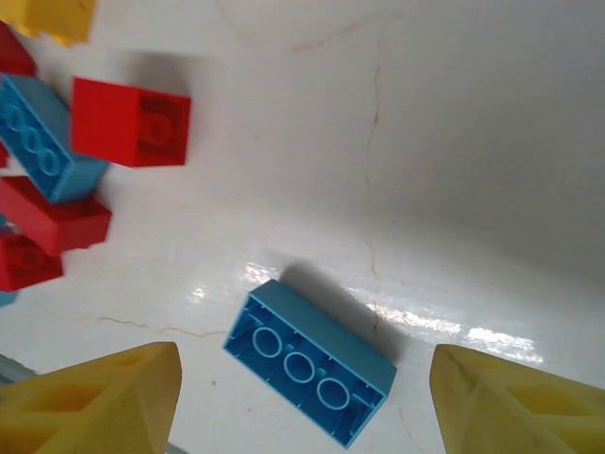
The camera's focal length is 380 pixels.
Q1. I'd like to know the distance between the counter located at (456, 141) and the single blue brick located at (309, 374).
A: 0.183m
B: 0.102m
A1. B

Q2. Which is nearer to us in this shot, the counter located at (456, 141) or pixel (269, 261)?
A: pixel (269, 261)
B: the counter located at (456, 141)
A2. B

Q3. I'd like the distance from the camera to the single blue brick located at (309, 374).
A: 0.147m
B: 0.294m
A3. A

